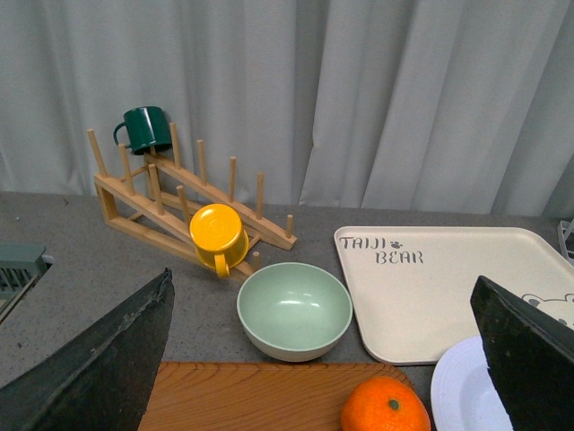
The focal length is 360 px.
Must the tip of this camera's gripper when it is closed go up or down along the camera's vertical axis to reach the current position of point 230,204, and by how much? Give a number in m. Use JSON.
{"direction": "up", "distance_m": 0.047}

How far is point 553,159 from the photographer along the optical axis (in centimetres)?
67.5

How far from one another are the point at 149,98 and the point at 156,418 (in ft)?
1.652

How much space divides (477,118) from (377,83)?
0.627 feet

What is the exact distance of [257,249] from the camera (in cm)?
59.6

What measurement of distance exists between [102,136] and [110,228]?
0.172 meters

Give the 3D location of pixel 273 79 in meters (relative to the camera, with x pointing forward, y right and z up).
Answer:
(0.579, -0.021, 0.229)

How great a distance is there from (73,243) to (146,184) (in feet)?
0.516

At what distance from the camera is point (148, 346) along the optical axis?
0.084 meters

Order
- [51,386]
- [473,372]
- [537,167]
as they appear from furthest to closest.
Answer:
[537,167] > [473,372] > [51,386]

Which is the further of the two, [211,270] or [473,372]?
[211,270]

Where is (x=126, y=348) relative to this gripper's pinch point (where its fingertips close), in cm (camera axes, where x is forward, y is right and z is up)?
(-2.7, -4.4, -0.9)

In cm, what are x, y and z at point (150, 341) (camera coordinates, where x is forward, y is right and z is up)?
(8.5, -3.2, -2.9)

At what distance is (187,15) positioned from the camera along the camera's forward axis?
21.72 inches

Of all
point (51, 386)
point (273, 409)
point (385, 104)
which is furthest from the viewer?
point (385, 104)

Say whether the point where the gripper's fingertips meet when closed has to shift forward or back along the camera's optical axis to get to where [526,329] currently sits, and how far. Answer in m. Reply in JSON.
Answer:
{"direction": "back", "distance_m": 0.024}

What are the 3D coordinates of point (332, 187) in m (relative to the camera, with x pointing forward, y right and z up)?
(0.700, 0.089, 0.065)

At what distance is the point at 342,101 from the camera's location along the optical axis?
0.598 meters

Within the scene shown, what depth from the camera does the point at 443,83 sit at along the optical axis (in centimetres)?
59.4

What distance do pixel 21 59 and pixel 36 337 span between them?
1.469 feet

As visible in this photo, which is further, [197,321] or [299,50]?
[299,50]

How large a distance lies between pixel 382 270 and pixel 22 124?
26.56 inches

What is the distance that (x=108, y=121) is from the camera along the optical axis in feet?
2.093

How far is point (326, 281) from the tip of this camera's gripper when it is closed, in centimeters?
37.2

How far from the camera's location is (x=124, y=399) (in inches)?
2.98

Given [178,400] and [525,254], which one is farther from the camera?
[525,254]

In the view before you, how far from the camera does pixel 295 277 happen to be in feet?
1.574
